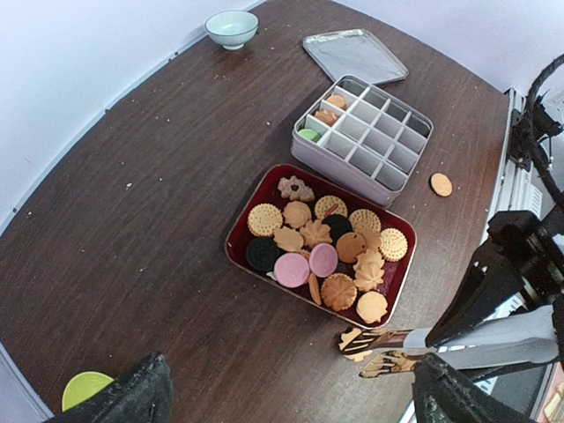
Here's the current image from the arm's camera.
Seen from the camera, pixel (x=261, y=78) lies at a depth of 53 centimeters.
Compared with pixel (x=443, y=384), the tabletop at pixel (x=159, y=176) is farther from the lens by 36 centimeters.
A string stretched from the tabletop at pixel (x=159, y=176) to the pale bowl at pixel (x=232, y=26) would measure 39 centimeters.
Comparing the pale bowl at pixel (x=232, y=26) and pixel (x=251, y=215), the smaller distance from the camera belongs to pixel (x=251, y=215).
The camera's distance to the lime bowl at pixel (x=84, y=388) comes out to 28 centimeters.
